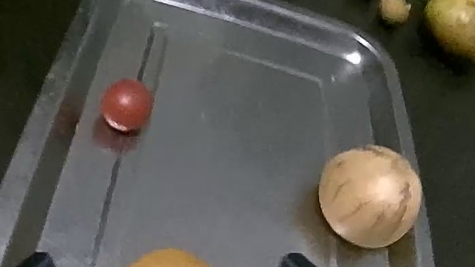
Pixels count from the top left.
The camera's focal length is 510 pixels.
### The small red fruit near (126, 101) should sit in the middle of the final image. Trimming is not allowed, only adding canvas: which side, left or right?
left

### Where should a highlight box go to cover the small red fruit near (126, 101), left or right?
left

